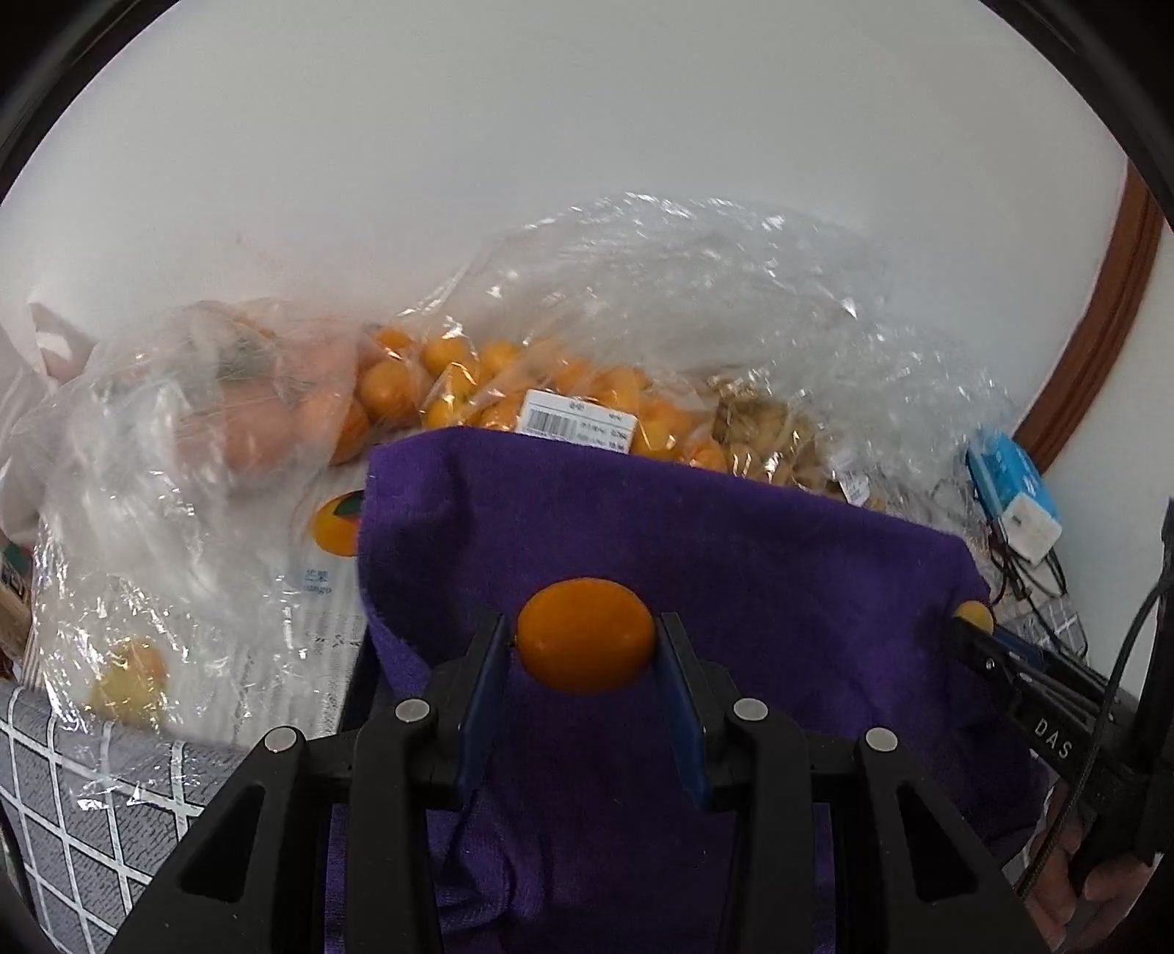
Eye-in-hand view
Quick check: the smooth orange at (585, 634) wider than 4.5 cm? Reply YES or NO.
NO
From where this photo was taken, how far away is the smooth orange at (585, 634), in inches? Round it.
Roughly 4 in from the viewpoint.
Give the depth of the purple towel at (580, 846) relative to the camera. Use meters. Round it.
It's about 0.12 m away.
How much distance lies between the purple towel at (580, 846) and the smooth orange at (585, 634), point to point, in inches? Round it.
About 3 in, straight-line.
